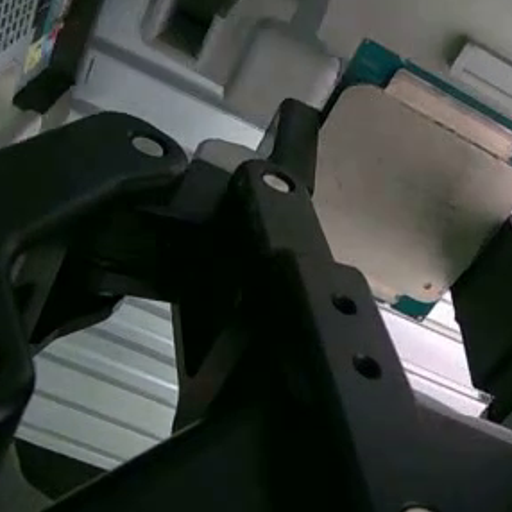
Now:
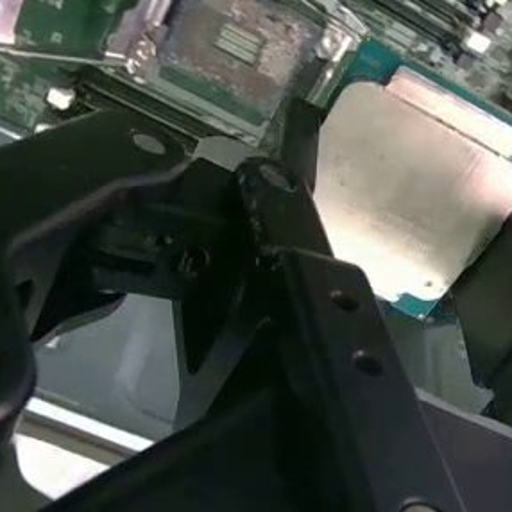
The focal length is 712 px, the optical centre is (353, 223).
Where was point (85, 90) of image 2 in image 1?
out of view
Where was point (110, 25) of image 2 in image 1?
out of view
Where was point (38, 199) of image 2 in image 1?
on the gripper
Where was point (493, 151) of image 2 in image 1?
moved
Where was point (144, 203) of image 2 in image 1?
on the gripper
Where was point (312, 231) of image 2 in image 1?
on the gripper
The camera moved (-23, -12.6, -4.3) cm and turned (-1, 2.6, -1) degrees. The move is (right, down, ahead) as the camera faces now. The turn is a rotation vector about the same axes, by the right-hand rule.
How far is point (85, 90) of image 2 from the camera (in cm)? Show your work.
Same point in image 1: out of view, so can't triangulate
Estimated depth ≈ 32.4 cm
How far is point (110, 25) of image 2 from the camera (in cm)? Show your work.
Same point in image 1: out of view, so can't triangulate
Estimated depth ≈ 31.4 cm
